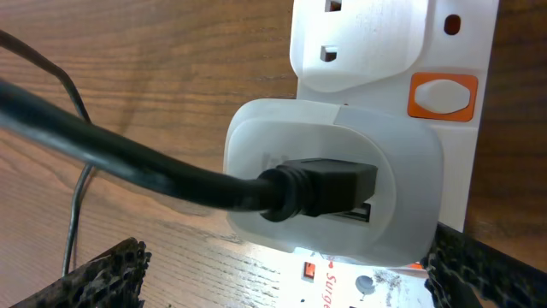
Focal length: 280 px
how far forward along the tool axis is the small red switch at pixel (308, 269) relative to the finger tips About 1.4 cm along the axis.
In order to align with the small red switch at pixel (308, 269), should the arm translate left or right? Confirmed: right.
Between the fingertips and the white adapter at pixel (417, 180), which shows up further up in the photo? The white adapter at pixel (417, 180) is further up in the photo.
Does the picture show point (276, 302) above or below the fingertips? In the picture, point (276, 302) is below the fingertips.
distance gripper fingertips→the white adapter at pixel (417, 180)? The gap is 5.3 cm.
